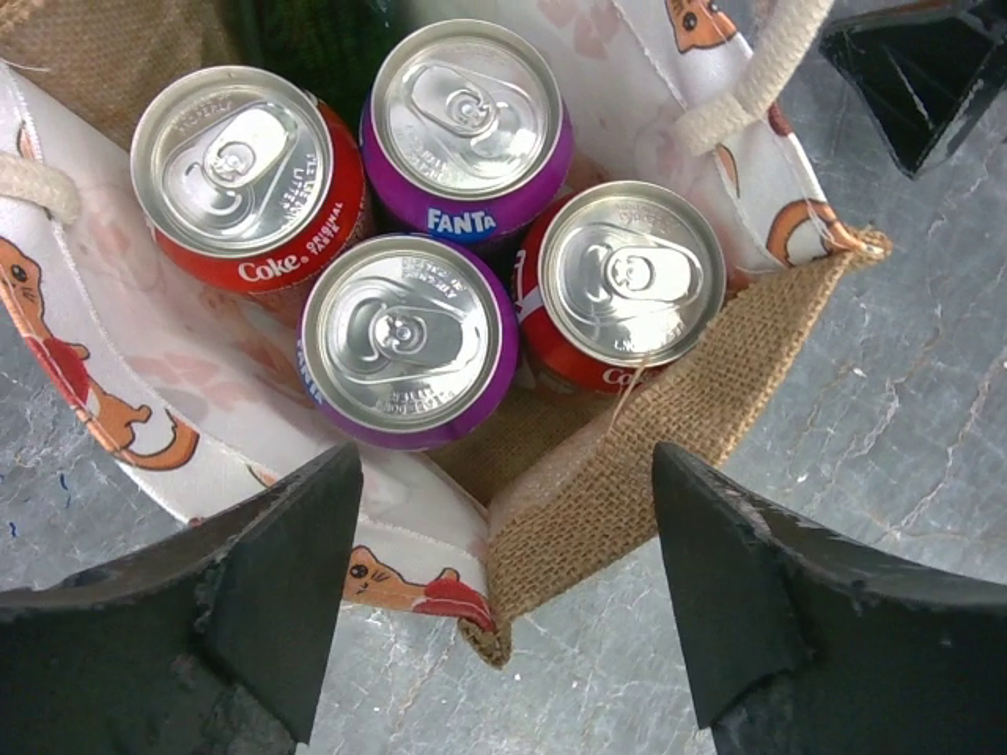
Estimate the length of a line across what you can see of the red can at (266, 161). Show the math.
Actual size ≈ 5.9 cm
Edges: (179, 266), (316, 101)
Apparent size = sqrt((316 - 179)^2 + (266 - 101)^2) = 214 px
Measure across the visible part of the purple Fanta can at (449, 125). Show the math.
Actual size ≈ 5.9 cm
Edges: (371, 96), (567, 170)
Apparent size = sqrt((567 - 371)^2 + (170 - 96)^2) = 210 px
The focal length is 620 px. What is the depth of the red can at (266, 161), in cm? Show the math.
Depth = focal length * actual size / apparent size = 620 * 5.9 / 214 = 17.1 cm
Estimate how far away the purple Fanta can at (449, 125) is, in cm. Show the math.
Depth = focal length * actual size / apparent size = 620 * 5.9 / 210 = 17.4 cm
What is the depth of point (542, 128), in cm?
17.6
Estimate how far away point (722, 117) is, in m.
0.151
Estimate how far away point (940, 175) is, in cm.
30.9
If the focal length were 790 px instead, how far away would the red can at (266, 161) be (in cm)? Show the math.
Depth = focal length * actual size / apparent size = 790 * 5.9 / 214 = 21.8 cm
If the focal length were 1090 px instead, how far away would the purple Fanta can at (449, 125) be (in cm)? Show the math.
Depth = focal length * actual size / apparent size = 1090 * 5.9 / 210 = 30.6 cm
